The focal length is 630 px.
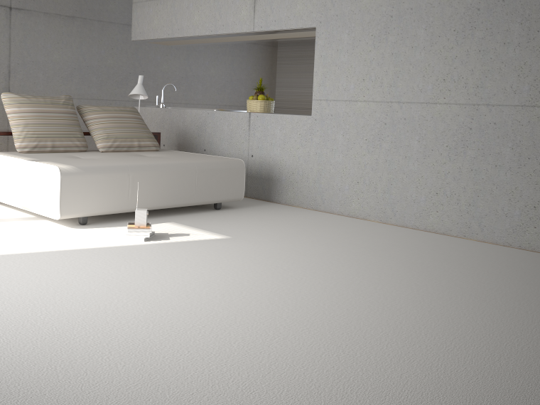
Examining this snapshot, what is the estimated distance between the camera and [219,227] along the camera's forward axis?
559 centimetres

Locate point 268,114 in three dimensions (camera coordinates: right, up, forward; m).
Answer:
(-0.02, 1.01, 7.18)

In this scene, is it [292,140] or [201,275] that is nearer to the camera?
[201,275]

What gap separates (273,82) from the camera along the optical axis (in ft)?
40.9

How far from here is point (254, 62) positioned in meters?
12.0

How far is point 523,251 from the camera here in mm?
5249

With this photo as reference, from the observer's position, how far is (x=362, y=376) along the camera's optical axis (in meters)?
2.64

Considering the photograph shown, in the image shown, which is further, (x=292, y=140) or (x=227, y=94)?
(x=227, y=94)

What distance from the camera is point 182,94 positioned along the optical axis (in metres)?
10.8

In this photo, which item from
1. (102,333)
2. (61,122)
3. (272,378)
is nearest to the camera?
(272,378)

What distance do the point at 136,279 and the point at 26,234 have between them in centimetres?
157

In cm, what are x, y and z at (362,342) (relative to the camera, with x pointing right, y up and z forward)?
(43, -65, 302)

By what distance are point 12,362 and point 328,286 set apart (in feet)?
6.36

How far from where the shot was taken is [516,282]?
4247 mm

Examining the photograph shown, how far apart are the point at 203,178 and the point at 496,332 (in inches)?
140

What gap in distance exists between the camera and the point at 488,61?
536 centimetres

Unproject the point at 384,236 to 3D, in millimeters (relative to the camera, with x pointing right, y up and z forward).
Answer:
(998, -295, 5544)

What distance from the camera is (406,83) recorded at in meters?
5.92

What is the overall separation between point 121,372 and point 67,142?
437 centimetres

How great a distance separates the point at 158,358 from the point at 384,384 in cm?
93

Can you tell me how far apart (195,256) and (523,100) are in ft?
9.79

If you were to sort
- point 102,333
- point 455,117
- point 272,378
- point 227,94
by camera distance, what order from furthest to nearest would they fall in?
point 227,94 → point 455,117 → point 102,333 → point 272,378

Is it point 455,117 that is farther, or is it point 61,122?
point 61,122
